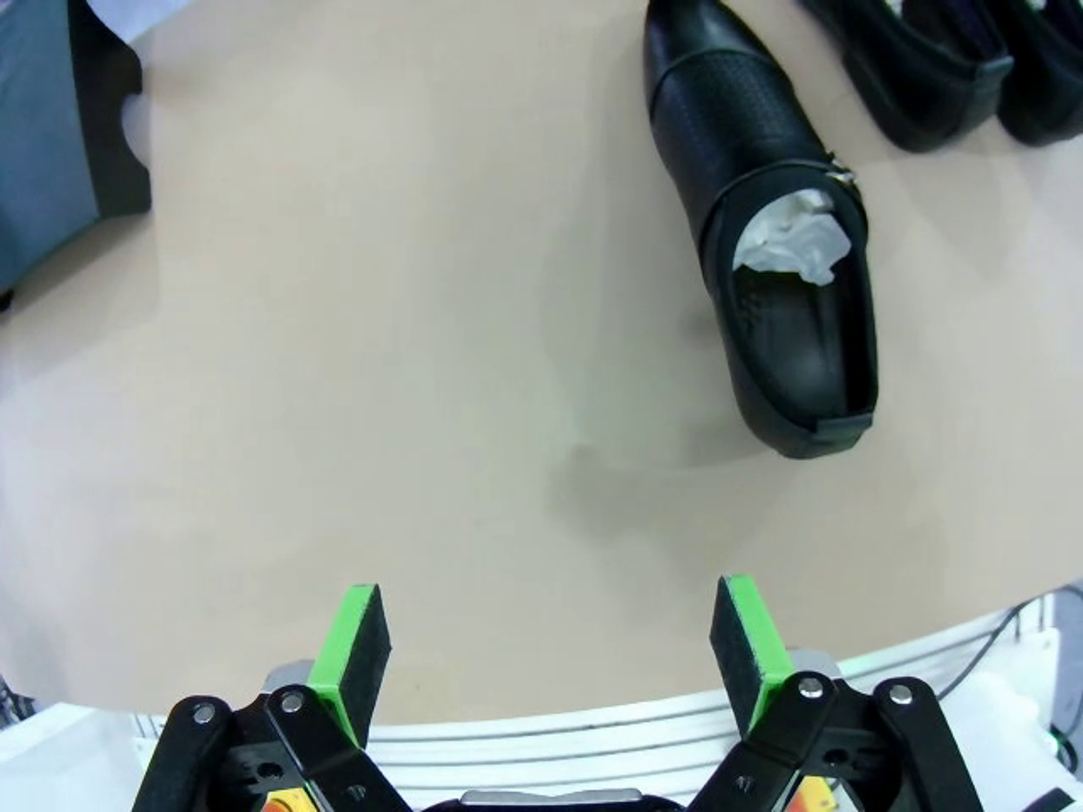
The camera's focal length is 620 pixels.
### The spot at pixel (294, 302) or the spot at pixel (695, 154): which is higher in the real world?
spot at pixel (695, 154)

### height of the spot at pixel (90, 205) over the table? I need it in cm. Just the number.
6.3

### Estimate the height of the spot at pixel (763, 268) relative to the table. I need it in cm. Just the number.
3.6

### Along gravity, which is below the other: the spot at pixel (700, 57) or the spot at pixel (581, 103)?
spot at pixel (581, 103)

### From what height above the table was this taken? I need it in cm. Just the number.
34.3

